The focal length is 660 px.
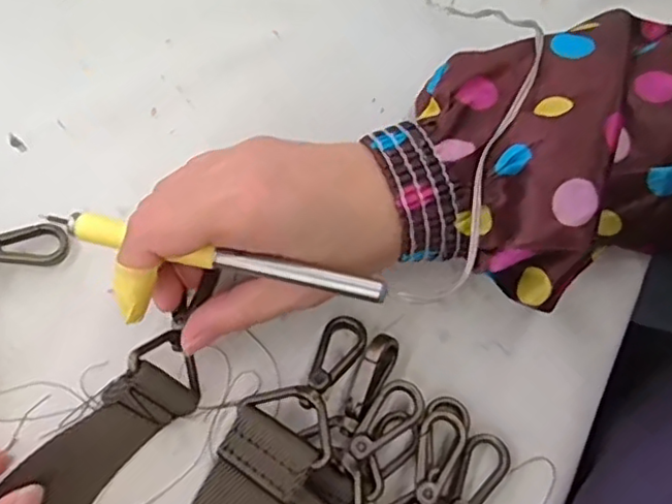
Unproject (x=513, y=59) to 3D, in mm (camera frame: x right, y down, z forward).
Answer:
(75, -82, 272)

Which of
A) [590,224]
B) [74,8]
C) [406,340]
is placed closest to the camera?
[590,224]

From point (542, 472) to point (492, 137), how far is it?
5.49 inches

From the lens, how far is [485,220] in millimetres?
264

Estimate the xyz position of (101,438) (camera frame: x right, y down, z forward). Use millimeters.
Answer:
(-97, 76, 279)

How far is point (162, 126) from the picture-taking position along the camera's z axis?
12.77 inches

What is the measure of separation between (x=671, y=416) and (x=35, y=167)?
1.004ft

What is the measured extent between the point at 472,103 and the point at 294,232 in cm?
9.4

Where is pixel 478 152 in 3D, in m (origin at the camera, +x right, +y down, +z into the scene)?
(0.057, -0.041, 0.263)

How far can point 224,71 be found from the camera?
13.15 inches

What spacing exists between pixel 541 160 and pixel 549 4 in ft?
0.479

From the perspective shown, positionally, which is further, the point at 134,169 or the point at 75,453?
the point at 134,169

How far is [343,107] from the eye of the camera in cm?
33.3

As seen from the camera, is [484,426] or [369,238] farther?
[484,426]

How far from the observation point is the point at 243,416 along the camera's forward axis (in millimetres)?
269

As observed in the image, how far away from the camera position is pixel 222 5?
1.128 ft

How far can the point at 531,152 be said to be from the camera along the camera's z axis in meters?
0.251

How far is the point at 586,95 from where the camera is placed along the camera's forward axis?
0.255 m

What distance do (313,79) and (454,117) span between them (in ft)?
0.313

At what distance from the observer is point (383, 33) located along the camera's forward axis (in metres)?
0.335

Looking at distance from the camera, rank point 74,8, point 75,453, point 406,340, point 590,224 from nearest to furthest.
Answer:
point 590,224 → point 75,453 → point 406,340 → point 74,8

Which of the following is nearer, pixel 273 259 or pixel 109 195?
pixel 273 259

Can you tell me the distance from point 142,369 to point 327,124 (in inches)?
5.84
